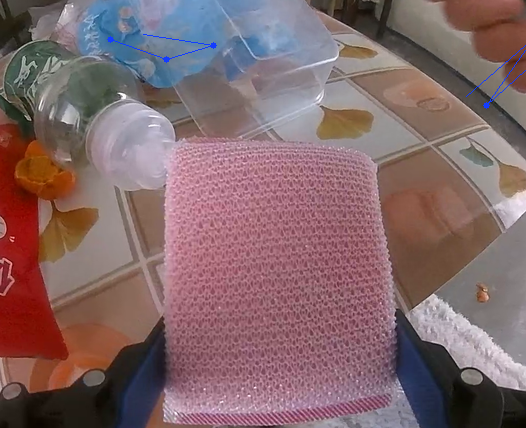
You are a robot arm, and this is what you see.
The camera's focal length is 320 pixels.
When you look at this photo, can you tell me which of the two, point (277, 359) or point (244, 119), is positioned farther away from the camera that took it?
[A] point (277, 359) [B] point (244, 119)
B
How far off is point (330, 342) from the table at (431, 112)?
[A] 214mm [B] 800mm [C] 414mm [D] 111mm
A
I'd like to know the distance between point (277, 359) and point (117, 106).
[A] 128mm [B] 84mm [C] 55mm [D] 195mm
A
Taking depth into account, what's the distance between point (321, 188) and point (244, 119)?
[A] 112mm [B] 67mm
A
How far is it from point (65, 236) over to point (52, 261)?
16mm
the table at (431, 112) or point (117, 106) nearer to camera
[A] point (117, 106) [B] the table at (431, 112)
A
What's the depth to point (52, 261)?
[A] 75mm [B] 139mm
B
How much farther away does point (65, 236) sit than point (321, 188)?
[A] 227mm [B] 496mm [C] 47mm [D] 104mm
C
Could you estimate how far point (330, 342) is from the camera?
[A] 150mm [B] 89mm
B
